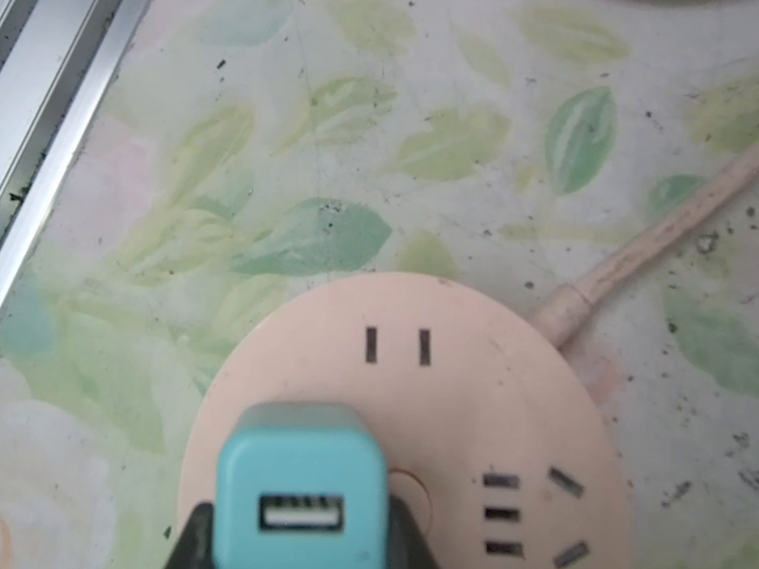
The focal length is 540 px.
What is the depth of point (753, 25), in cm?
17.7
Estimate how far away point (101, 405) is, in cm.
15.9
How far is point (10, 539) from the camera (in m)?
0.152
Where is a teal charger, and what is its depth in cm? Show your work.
Location: (301, 515)
Opposite edges: (213, 541), (386, 541)
Span in pixels = 386 - 213 = 173 px
True span ~ 2.4 cm
Distance from the camera = focal length * true span / span in pixels = 540 * 2.4 / 173 = 7.5 cm
